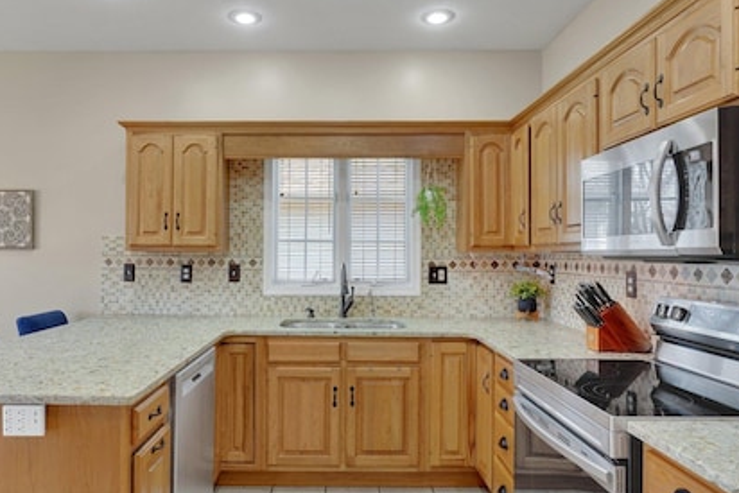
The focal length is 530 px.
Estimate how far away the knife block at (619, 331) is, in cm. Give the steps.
Opposite edges: (586, 340), (651, 340)
Physical span ≈ 29.1 cm
Span in pixels = 651 - 586 = 65 px
Distance = focal length * physical span / span in pixels = 530 * 29.1 / 65 = 237.3 cm
